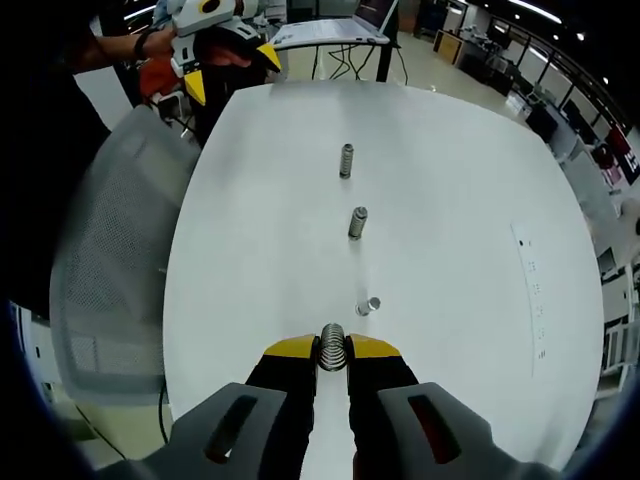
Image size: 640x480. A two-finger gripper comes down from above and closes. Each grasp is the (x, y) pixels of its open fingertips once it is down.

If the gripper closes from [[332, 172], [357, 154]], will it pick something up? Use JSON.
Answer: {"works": true}

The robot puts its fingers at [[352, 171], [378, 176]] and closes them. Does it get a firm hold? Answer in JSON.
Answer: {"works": false, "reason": "finger_hits_object"}

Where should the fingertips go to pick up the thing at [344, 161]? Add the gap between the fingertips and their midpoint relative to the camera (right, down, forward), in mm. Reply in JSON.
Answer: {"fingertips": [[332, 161], [359, 165]], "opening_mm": 36, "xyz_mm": [25, -108, 269]}

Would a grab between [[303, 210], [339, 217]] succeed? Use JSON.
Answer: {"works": false, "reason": "misses"}

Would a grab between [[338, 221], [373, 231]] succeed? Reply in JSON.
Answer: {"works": true}

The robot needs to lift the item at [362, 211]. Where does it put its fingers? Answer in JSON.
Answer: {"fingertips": [[328, 220], [382, 230]]}

